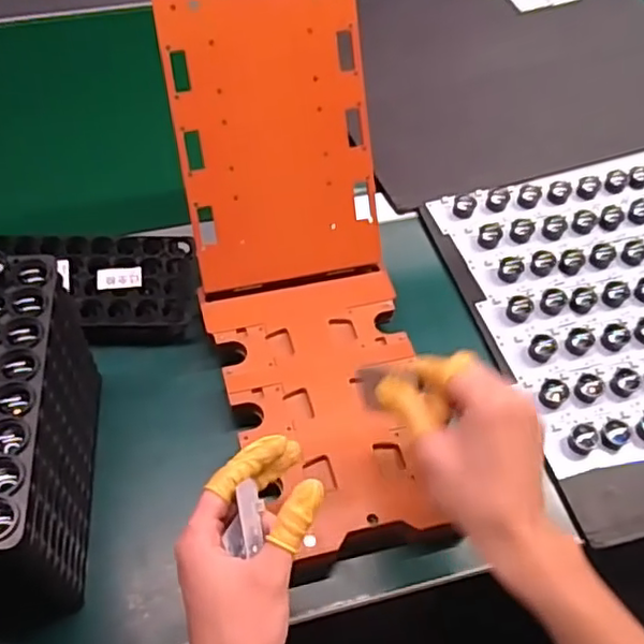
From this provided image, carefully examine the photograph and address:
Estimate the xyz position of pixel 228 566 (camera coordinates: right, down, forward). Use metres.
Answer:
(-0.052, 0.135, 0.357)

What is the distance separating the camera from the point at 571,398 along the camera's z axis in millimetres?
567

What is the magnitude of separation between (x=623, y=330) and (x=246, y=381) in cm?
33.5

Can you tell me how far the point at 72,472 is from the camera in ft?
1.476

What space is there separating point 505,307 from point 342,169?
0.645ft

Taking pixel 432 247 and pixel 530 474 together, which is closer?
pixel 530 474

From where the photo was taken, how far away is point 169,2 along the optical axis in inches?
19.88

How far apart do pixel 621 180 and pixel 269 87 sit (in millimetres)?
396

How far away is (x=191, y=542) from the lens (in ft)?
1.202

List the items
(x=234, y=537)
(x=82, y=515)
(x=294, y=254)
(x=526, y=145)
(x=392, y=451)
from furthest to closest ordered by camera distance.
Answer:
(x=526, y=145)
(x=294, y=254)
(x=392, y=451)
(x=82, y=515)
(x=234, y=537)

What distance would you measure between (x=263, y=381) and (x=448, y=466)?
177mm

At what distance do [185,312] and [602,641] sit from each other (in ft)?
1.273

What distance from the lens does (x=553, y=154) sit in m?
0.879

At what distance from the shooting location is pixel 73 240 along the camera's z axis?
597 millimetres

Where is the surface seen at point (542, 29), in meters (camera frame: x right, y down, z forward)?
(0.284, -0.378, 0.897)

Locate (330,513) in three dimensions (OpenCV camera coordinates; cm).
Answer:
(0.6, 13.9, 47.4)

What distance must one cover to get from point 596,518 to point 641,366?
15.0 cm

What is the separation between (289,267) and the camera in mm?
575

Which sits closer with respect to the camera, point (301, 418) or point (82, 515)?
point (82, 515)

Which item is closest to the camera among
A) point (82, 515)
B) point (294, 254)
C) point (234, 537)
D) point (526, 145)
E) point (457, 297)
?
point (234, 537)

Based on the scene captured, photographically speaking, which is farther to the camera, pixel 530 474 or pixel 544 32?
pixel 544 32

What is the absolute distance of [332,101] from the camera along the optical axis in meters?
0.550

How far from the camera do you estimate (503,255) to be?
25.80 inches
